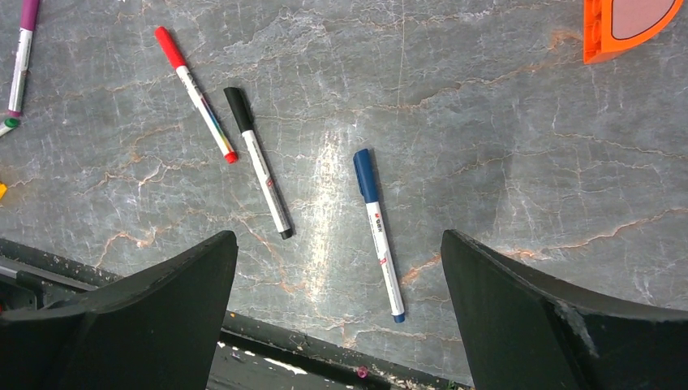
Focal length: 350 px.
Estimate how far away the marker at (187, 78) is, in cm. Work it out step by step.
Real size ~ 14.3 cm
Edge pixels: (158, 27), (234, 161)
Size in pixels = sqrt((234 - 158)**2 + (161 - 27)**2) = 154 px
Depth = focal length * real size / size in pixels = 350 * 14.3 / 154 = 32.5 cm
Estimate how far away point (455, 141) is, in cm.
25.9
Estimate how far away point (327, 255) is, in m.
0.304
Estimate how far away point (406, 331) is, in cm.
29.0
